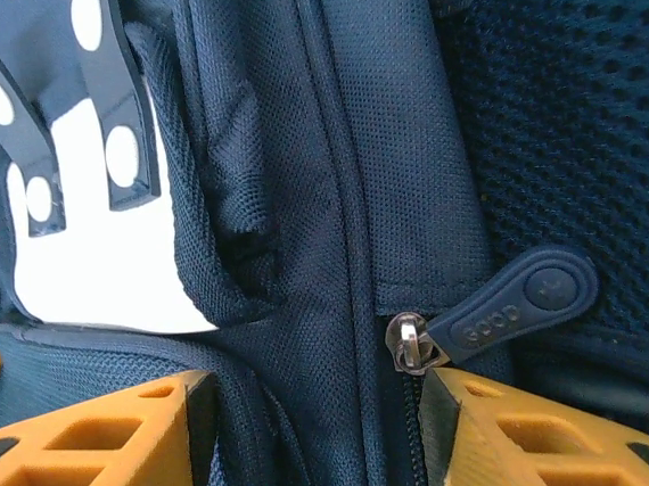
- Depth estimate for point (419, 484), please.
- 9.9 cm
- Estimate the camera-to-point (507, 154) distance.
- 10.9 cm
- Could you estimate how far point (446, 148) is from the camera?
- 9.3 cm
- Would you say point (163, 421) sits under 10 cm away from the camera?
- Yep
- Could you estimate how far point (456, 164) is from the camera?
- 9.3 cm
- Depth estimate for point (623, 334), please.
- 9.4 cm
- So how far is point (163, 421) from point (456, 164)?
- 7.2 cm
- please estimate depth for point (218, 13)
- 8.4 cm
